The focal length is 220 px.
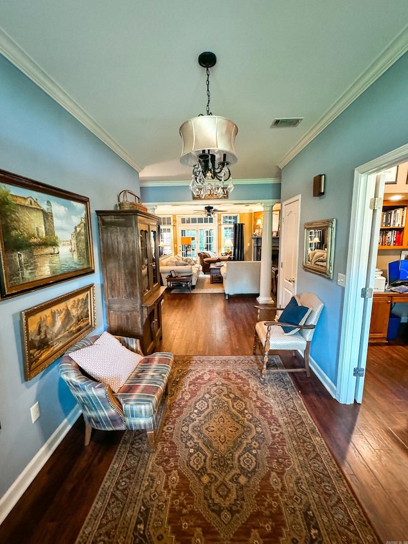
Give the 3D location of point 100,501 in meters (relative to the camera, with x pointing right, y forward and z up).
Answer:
(-0.65, 1.40, -1.45)

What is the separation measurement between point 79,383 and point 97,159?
2264 mm

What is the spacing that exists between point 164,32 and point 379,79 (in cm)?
157

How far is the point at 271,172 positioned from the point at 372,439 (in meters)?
4.12

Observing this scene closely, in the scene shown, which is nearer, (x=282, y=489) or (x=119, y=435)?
(x=282, y=489)

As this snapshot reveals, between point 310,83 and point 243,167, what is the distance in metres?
2.20

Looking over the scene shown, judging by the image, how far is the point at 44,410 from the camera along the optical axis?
1.67 m

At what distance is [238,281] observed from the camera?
5.92m

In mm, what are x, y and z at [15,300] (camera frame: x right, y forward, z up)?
(-1193, 1409, -184)

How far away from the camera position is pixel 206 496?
1.42m

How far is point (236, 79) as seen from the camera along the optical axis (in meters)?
1.75

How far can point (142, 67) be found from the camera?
1.61m

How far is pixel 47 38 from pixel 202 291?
5.75 m

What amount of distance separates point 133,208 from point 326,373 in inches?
113

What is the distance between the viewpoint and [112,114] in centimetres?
219

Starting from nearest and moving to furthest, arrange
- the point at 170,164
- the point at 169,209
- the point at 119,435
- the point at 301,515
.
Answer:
the point at 301,515 < the point at 119,435 < the point at 170,164 < the point at 169,209

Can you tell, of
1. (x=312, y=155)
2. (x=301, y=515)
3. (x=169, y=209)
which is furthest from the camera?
(x=169, y=209)

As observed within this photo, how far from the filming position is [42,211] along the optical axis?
164 cm

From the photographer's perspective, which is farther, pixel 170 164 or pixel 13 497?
pixel 170 164

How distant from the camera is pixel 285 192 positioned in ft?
12.1

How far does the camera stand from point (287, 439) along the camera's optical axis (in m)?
1.81

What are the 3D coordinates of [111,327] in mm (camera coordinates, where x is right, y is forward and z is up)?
(-1108, 2659, -671)
